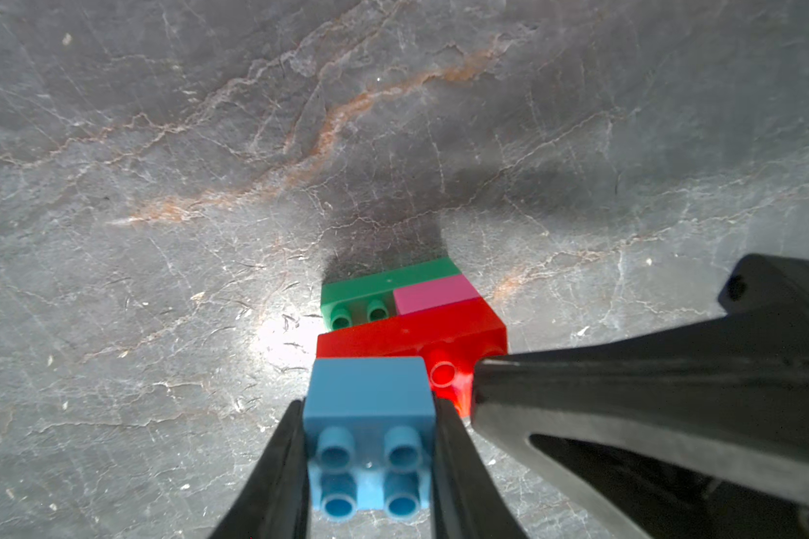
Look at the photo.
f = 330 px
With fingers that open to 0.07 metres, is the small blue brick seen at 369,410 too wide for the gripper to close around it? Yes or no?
no
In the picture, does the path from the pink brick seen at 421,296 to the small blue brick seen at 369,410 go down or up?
down
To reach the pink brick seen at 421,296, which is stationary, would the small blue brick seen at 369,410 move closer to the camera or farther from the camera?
farther
